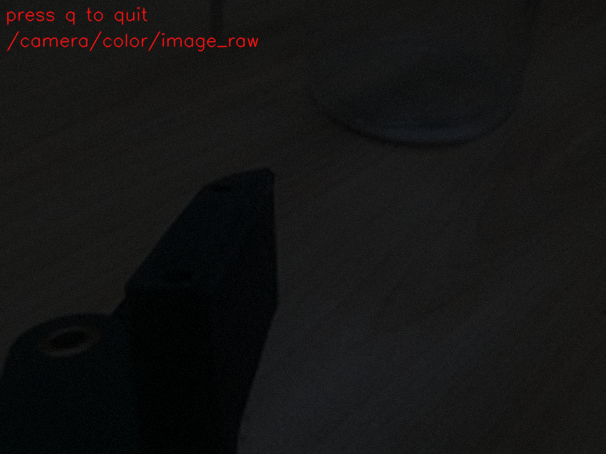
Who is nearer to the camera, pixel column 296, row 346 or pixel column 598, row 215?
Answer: Pixel column 296, row 346.
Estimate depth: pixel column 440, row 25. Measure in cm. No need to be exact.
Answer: 19 centimetres.
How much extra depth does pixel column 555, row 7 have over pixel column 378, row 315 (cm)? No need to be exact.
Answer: 13 centimetres.
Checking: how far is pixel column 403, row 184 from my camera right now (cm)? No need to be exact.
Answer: 20 centimetres.
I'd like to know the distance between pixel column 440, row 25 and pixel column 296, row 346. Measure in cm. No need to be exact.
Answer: 10 centimetres.
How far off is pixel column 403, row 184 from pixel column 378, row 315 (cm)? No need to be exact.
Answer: 5 centimetres.
